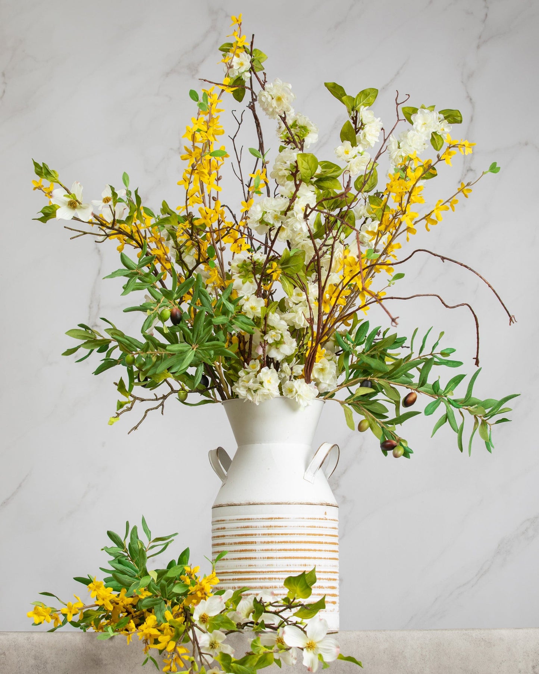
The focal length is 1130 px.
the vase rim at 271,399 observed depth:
6.0ft.
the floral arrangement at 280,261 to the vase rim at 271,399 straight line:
0.7ft.
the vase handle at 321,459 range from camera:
6.0ft.
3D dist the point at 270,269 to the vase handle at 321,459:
1.0ft.
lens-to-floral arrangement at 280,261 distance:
5.9ft.
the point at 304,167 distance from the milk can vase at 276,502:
1.7ft.
